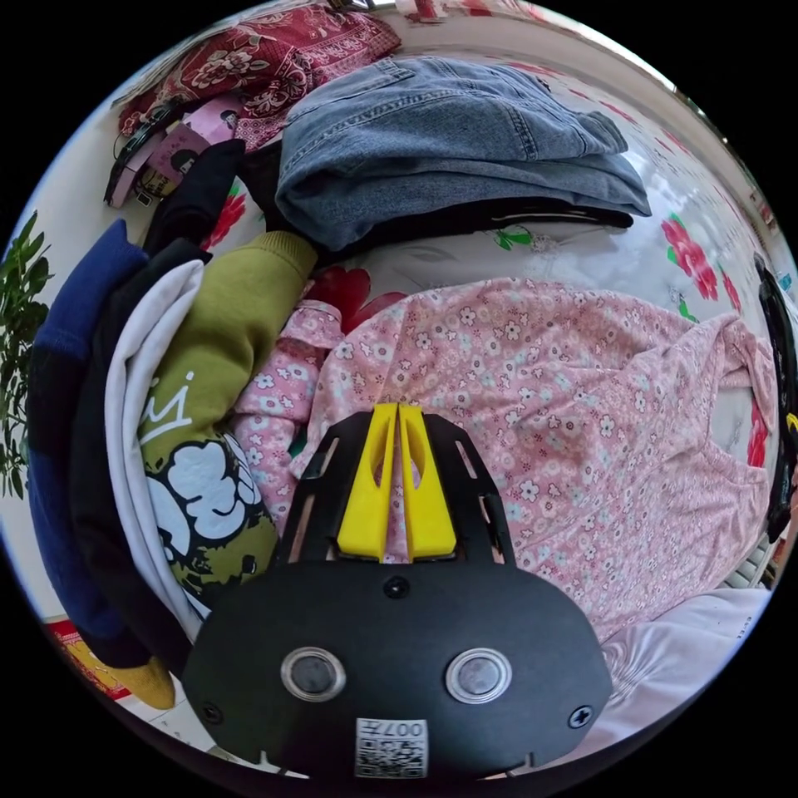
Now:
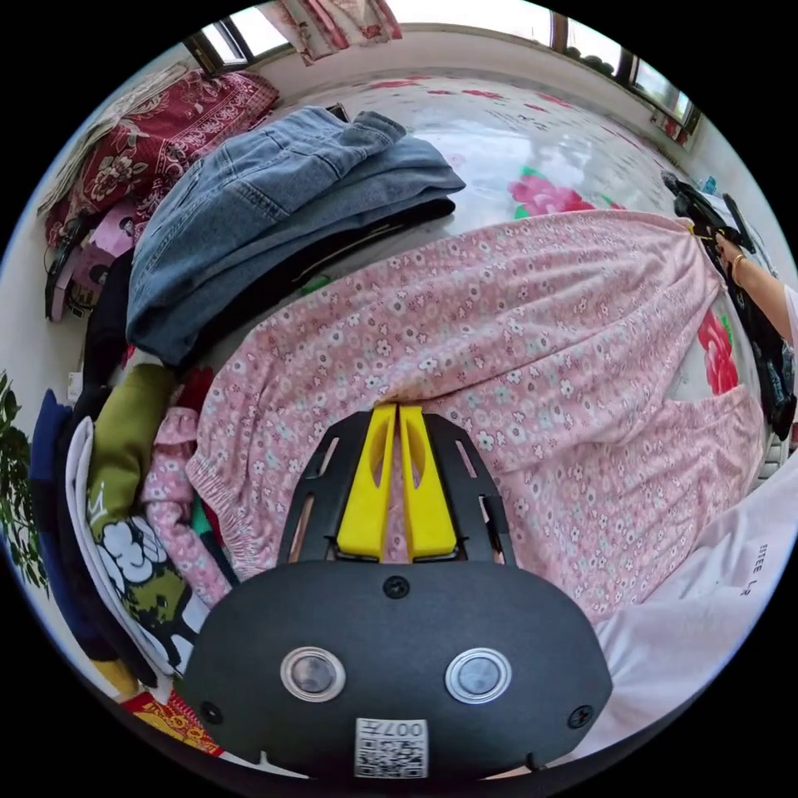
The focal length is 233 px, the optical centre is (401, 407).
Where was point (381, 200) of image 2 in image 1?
[603, 195]
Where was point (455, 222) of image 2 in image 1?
[630, 237]
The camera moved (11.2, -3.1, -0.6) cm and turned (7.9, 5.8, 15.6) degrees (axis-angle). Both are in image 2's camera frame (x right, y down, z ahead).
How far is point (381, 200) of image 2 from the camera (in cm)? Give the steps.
In image 1: (603, 195)
Lens distortion: too large to triangulate
Depth by eye ≈ 13.3 cm
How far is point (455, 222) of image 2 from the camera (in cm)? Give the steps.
In image 1: (630, 237)
Lens distortion: too large to triangulate
Depth by eye ≈ 17.3 cm
